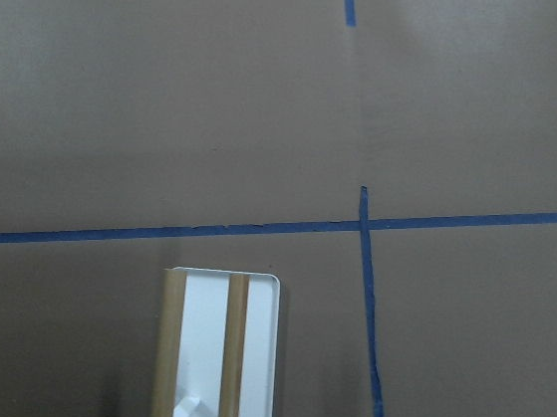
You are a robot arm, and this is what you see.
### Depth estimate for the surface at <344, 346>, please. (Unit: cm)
43.3 centimetres or so.

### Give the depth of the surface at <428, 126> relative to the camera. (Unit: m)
About 0.466 metres from the camera.

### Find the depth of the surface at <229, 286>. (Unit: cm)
About 33.8 centimetres from the camera.

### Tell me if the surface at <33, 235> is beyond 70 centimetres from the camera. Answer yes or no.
No

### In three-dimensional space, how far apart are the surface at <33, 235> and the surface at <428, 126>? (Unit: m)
About 0.407 metres.

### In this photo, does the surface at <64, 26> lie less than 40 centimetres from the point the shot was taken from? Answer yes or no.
No

